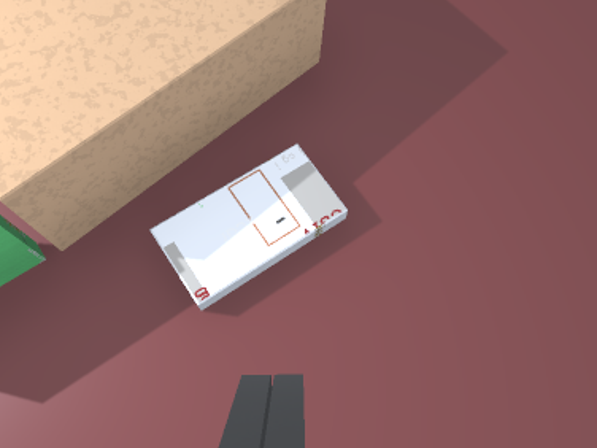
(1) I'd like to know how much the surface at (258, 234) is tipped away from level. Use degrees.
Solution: 0 deg.
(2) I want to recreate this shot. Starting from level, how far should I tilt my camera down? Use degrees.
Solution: 69 deg.
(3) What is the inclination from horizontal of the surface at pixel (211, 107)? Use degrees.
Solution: 90 deg.
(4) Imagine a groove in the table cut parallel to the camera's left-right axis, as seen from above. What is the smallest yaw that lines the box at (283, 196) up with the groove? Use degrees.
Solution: 34 deg.
